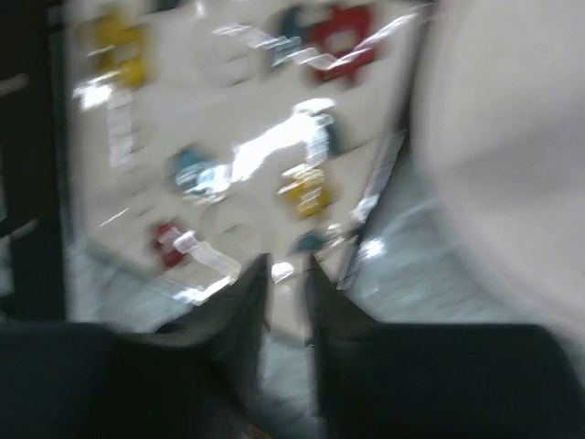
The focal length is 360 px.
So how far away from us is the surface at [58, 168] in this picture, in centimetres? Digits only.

25.4

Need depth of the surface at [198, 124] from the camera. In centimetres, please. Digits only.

22.3

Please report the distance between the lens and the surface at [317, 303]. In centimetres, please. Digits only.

9.2

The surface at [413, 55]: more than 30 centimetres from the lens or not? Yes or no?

no

